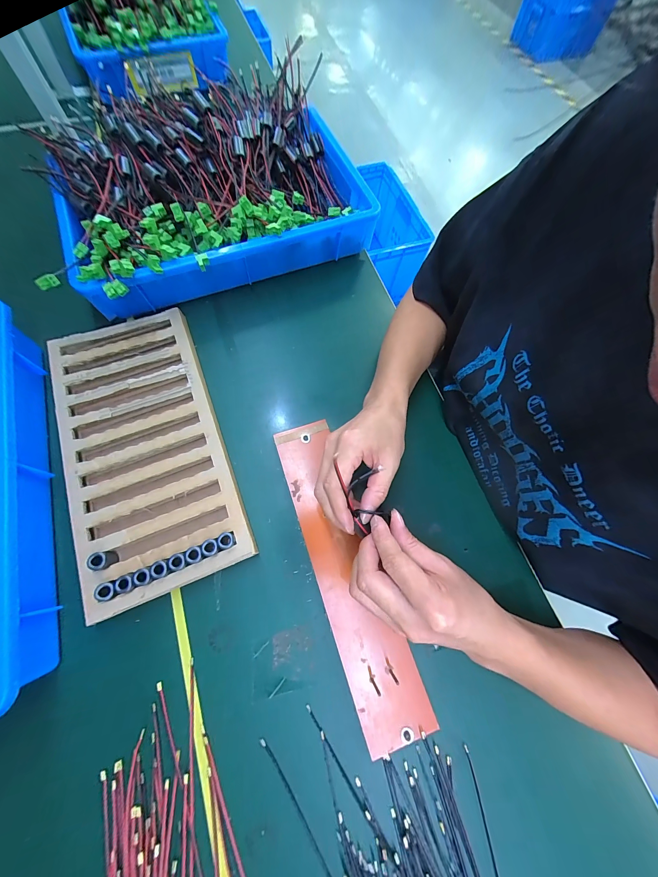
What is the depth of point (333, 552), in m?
0.337
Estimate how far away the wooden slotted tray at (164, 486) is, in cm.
37.6
